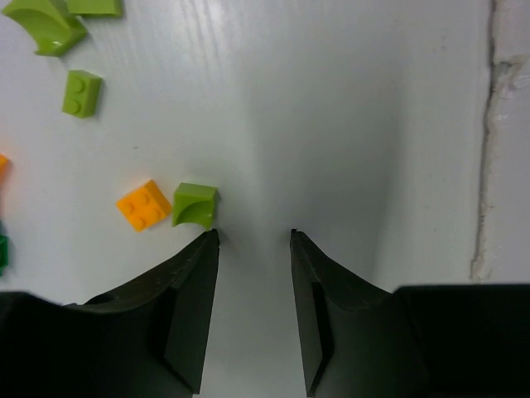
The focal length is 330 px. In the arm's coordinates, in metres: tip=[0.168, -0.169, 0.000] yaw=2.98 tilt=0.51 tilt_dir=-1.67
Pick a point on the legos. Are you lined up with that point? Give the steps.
Legos: pixel (142, 203)
Going straight down, the gripper lands at: (253, 238)
Gap right in the image ≈ -0.044 m
Gap up in the image ≈ 0.021 m
Image right, in the arm's axes = (cos(yaw), sin(yaw)) = (cos(2.98), sin(2.98)) = (-0.987, 0.161)
Image up, in the arm's axes = (-sin(yaw), cos(yaw)) = (-0.161, -0.987)
Move = gap right × image right + gap up × image up = -0.044 × (-0.987, 0.161) + 0.021 × (-0.161, -0.987) = (0.040, -0.028) m
Goal = tip + move = (0.168, -0.169) + (0.040, -0.028) = (0.208, -0.197) m
Length of the move = √(0.040² + (-0.028)²) = 0.049 m
Lined up (within 0.02 m)? 0.049 ≥ 0.02, so no
